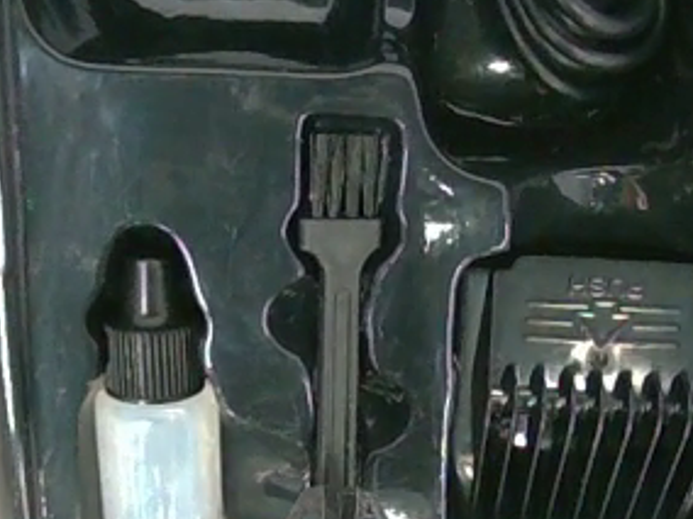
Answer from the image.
**Question:** Find the distance between the spot at (x=189, y=478) and the camera.
**Answer:** 15.6 cm

**Question:** distance from the spot at (x=486, y=191) to the spot at (x=118, y=417)?
**Answer:** 6.8 cm

**Question:** Next, the distance between the spot at (x=640, y=498) and the spot at (x=189, y=478).
**Answer:** 7.9 cm

**Question:** Give me the range from the camera to the spot at (x=511, y=132).
**Answer:** 15.5 cm

**Question:** Tell me the distance from the viewpoint to the spot at (x=118, y=417).
**Answer:** 15.2 cm

**Question:** How far away from the viewer does the spot at (x=647, y=113) sit?
**Answer:** 15.2 cm

